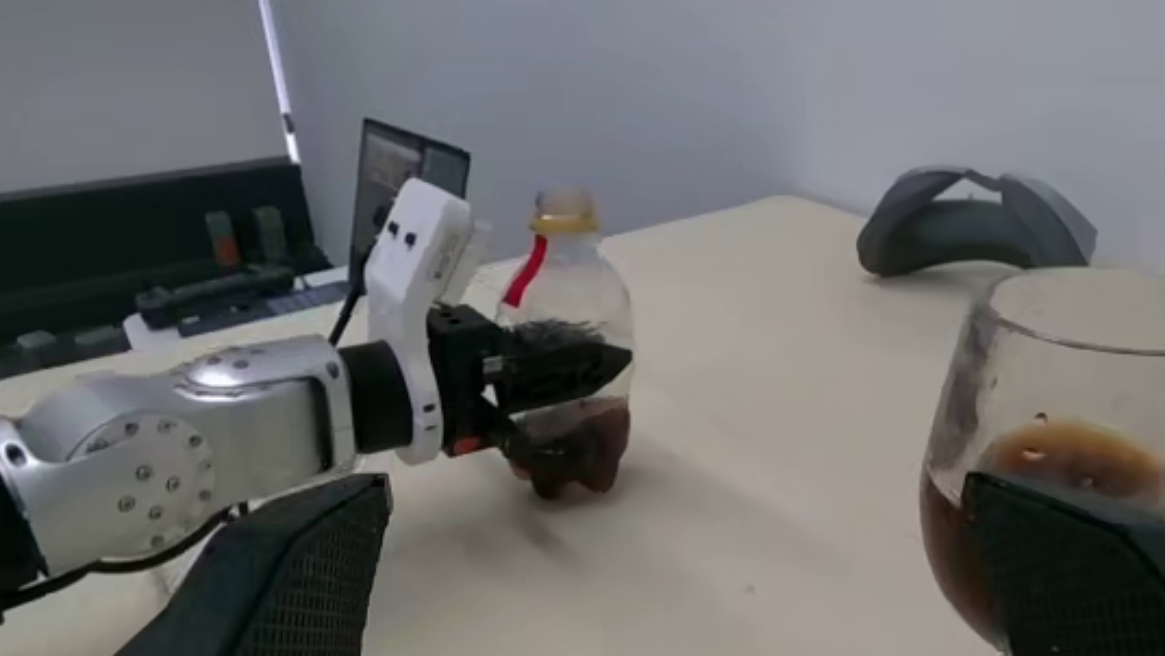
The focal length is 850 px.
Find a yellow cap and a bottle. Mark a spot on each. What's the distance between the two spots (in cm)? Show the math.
Yellow cap: pixel (566, 211), depth ≈ 37.9 cm
Bottle: pixel (566, 289), depth ≈ 38.6 cm
Gap in the image plane ≈ 3.4 cm
Depth gap = 38.6 - 37.9 = 0.7 cm
Distance = √(gap in the image plane² + depth gap²) = √(3.4² + 0.7²) = 3.5 cm
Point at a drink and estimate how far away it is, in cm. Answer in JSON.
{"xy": [1044, 439], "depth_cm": 17.4}
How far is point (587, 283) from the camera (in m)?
0.390
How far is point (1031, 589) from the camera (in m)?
0.089
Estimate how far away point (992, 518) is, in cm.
9.7
